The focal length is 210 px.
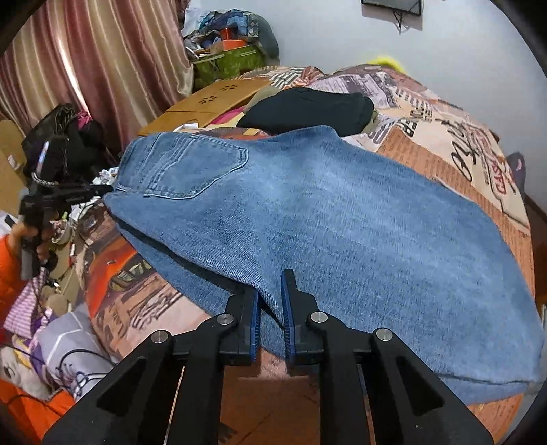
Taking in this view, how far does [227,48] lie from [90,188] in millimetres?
1496

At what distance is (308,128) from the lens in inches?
9.13

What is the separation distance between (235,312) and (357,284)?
76 millimetres

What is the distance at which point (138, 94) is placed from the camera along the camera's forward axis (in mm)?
1101

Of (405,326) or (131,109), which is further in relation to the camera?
(131,109)

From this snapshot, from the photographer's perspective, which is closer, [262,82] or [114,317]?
[114,317]

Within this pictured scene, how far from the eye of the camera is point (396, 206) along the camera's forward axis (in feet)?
0.52

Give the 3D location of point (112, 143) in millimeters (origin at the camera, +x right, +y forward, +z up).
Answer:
(-1121, 1142, 612)

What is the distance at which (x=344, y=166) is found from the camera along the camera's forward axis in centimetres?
19.1

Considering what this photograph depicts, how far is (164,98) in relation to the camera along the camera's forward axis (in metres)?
1.29

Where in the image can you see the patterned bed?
(444, 137)

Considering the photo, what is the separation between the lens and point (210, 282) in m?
0.13

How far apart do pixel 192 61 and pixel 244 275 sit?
6.171ft

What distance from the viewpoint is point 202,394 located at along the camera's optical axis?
43 mm

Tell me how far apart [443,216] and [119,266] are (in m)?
0.32

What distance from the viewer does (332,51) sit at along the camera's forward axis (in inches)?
42.60

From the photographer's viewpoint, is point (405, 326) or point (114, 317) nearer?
point (405, 326)

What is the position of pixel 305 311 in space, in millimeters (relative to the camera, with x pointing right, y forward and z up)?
(16, 84, -36)
